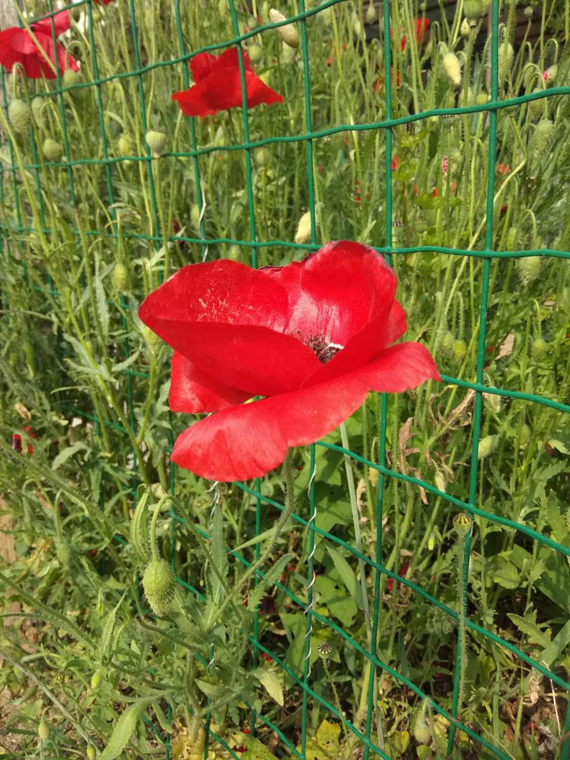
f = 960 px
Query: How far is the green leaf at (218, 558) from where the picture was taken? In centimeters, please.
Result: Around 39.5 centimeters.
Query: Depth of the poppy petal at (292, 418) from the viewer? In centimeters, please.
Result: Around 24.0 centimeters.
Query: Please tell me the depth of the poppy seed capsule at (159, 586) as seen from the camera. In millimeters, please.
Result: Around 333 millimeters.
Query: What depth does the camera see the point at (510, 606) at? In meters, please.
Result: Around 0.464 meters.
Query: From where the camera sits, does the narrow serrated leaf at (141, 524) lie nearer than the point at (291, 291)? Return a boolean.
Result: False
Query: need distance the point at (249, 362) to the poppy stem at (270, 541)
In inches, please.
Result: Around 3.5 inches.
